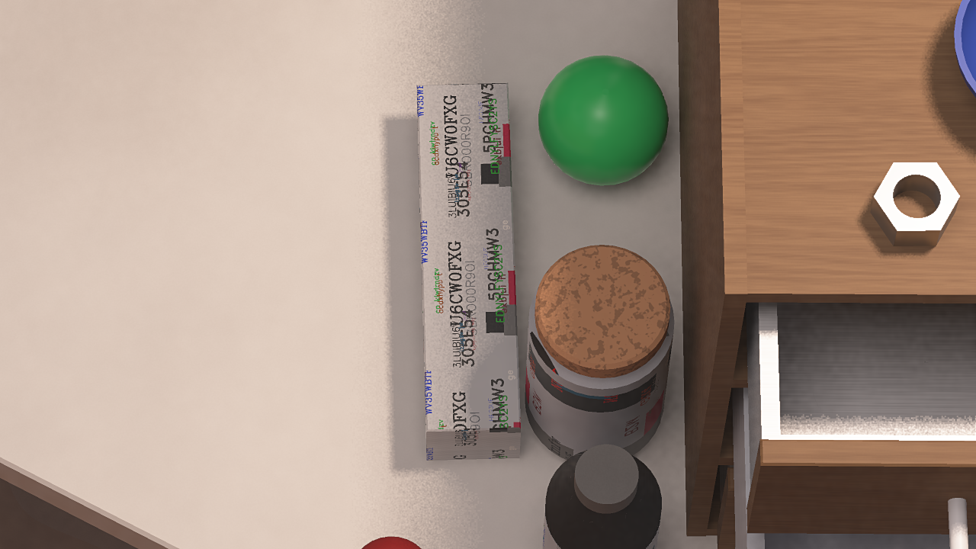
Question: What is the distance between the camera and the jar near (598, 351) in m?
Answer: Roughly 1.96 m.

Question: What is the depth value of the ball near (603, 120) in m?
Answer: Roughly 2.08 m.

Question: Guess how far the nut near (921, 182) is from the lens. Use m.
Answer: Roughly 1.79 m.

Question: Let me check the distance from the spot at (610, 142) to the box near (468, 272). Use m.
Answer: Roughly 0.10 m.

Question: depth from camera for the spot at (229, 303)
Use m.
Answer: Roughly 2.11 m.

